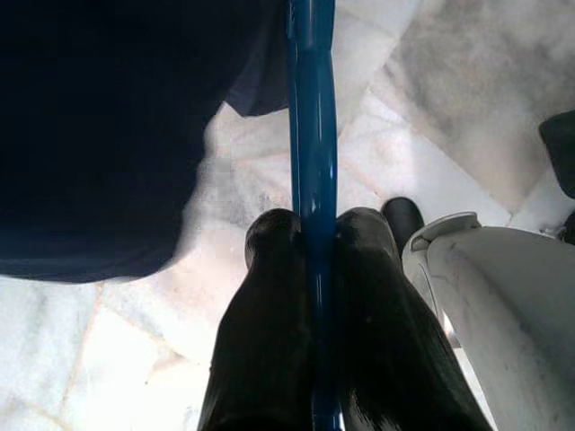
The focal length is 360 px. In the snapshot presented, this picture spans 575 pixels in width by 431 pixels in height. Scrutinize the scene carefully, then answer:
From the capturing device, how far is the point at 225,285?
2.049 ft

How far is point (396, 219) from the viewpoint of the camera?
0.567 m

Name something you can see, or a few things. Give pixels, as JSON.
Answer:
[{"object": "blue hanger", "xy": [311, 136]}]

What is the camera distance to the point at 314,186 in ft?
0.279

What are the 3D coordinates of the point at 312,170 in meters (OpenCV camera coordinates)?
(0.006, -0.011, 0.085)

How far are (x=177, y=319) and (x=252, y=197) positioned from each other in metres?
0.260

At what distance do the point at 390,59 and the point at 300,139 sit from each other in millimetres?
564

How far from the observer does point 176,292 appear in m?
0.641

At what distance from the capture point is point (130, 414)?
67.8cm

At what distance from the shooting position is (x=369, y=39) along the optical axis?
57.6 centimetres

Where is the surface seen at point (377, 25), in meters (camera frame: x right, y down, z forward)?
(0.145, -0.312, 0.574)

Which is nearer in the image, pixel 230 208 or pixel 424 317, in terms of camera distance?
pixel 424 317

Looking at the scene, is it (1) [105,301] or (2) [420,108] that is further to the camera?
(1) [105,301]

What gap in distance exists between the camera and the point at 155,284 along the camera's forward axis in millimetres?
646

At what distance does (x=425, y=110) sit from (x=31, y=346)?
2.784 feet

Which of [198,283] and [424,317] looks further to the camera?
[198,283]

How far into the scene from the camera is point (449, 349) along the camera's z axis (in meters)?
0.064

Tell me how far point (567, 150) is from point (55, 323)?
93.2 cm
